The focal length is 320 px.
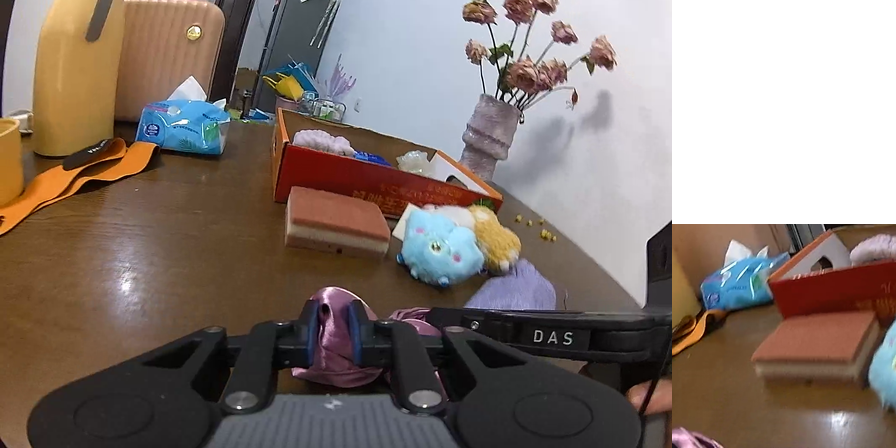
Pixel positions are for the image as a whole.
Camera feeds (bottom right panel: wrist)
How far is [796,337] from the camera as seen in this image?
0.923 feet

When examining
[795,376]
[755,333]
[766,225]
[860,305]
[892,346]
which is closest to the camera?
[892,346]

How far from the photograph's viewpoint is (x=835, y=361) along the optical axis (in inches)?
9.31

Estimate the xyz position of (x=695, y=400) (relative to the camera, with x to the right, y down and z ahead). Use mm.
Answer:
(-91, 64, 314)

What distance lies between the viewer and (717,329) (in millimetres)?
474

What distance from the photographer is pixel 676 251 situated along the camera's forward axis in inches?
24.25

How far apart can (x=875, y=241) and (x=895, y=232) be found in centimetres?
3.8

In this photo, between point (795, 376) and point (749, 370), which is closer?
point (795, 376)

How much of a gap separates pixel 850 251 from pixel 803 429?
1.166 ft

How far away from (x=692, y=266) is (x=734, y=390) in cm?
40.4

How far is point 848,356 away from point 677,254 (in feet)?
1.66

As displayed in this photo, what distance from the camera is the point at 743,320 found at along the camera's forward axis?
46.8 centimetres

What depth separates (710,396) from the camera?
311 millimetres

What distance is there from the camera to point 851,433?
200mm

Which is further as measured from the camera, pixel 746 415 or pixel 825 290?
pixel 825 290

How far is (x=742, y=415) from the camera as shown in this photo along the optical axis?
10.37 inches

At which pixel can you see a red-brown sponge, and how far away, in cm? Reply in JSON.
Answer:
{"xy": [818, 348], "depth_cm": 25.3}

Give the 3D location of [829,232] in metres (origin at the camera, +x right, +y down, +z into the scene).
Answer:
(0.070, -0.165, 0.487)
